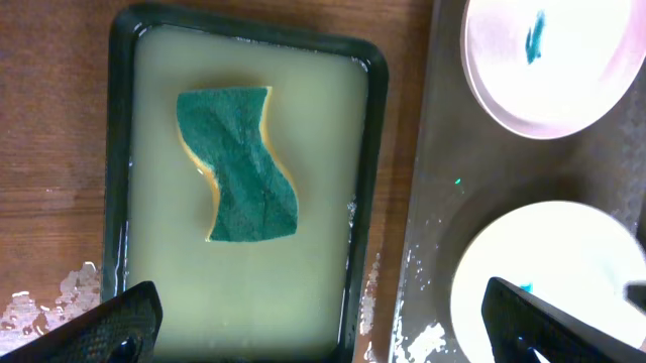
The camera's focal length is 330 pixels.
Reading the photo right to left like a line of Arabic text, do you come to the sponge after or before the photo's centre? After.
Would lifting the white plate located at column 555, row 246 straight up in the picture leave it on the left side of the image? No.
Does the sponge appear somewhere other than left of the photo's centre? No.
